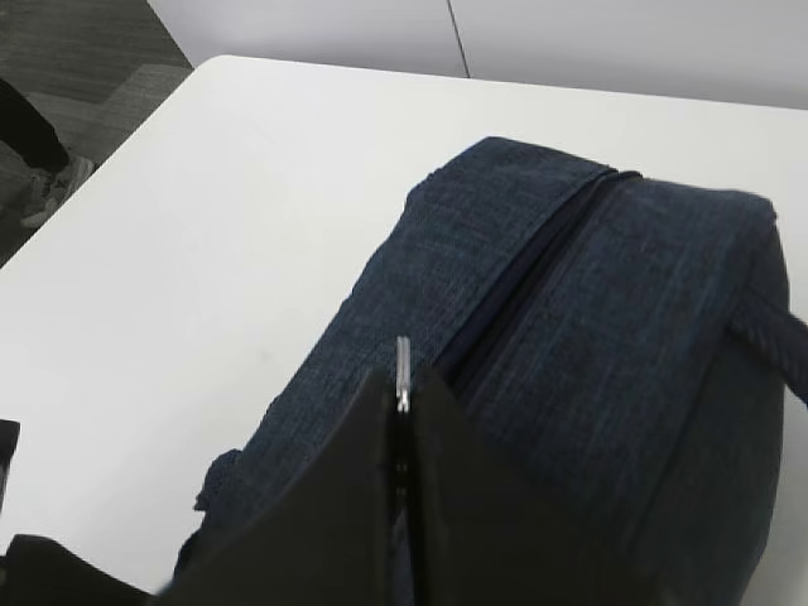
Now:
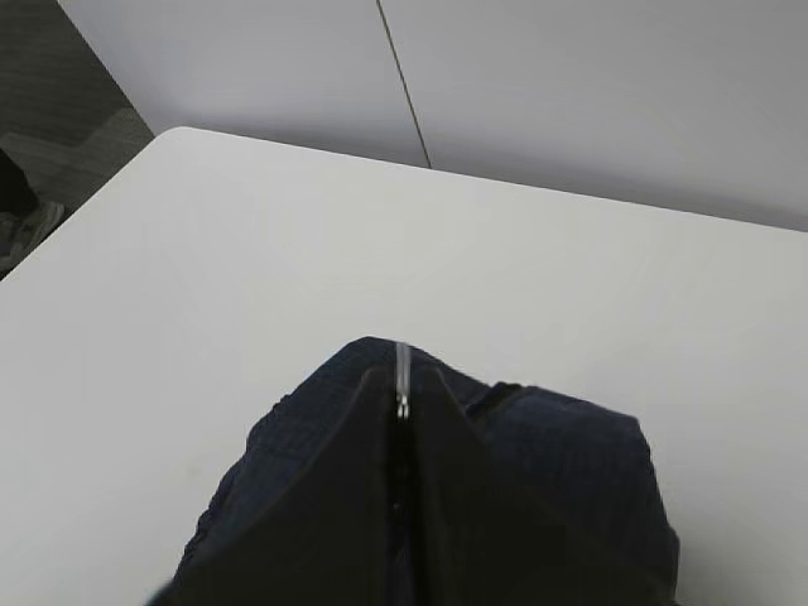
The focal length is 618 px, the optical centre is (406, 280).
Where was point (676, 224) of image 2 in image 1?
[719, 113]
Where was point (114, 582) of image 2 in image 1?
[202, 450]
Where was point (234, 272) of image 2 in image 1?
[287, 183]
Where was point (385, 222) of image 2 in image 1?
[431, 131]
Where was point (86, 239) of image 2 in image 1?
[141, 163]
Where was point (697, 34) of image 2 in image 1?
out of view
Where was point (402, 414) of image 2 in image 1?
on the gripper
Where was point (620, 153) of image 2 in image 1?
[664, 47]
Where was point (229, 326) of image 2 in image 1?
[287, 231]
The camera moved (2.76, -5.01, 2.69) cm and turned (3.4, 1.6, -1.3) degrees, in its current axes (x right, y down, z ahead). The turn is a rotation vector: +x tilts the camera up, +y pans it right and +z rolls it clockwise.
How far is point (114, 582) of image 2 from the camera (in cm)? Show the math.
Match in image 1: (202, 450)
Lens distortion: small
With the camera's turn undone = (202, 450) rotated by (-3.4, -1.6, 1.3) degrees = (174, 487)
Shift in y = 487 - 582 = -95 px
Pixels from centre = 487 - 280 = 207 px
Depth = (focal length * move down - pixels from centre * move ahead) / shift = (618 * (-5.01) - 207 * 2.69) / (-95) = (-3096.18 - 556.83) / (-95) = -3653.01 / (-95) = 38.5 cm
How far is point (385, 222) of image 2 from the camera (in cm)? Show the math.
Match in image 1: (431, 131)
Lens distortion: small
With the camera's turn undone = (431, 131) rotated by (-3.4, -1.6, 1.3) degrees = (416, 170)
Shift in y = 170 - 222 = -52 px
Pixels from centre = 170 - 280 = -110 px
Depth = (focal length * move down - pixels from centre * move ahead) / shift = (618 * (-5.01) - (-110) * 2.69) / (-52) = (-3096.18 - (-295.9)) / (-52) = -2800.28 / (-52) = 53.9 cm
